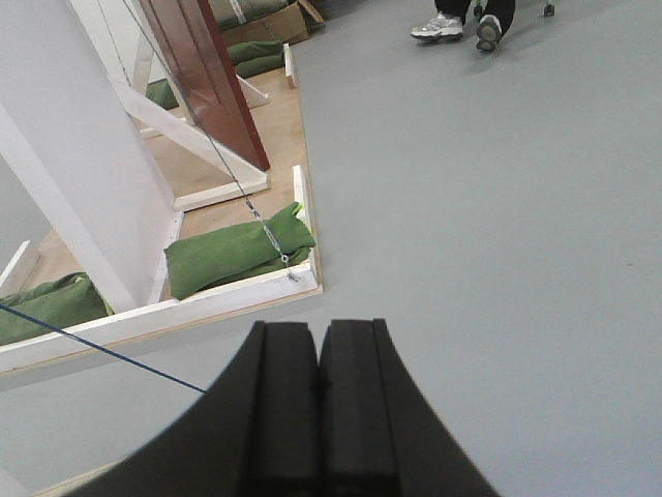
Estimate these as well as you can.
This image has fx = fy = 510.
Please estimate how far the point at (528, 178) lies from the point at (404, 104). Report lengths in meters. 0.866 meters
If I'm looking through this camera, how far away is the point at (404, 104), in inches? 92.3 inches
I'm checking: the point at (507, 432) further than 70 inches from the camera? no
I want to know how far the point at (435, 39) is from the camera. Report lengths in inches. 113.3 inches
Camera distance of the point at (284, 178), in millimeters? 2063 millimeters
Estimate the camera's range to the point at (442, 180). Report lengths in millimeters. 1761 millimeters
